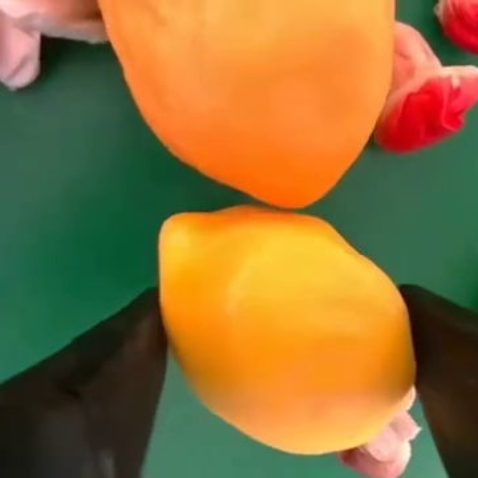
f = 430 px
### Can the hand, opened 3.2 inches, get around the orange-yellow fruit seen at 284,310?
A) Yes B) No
A

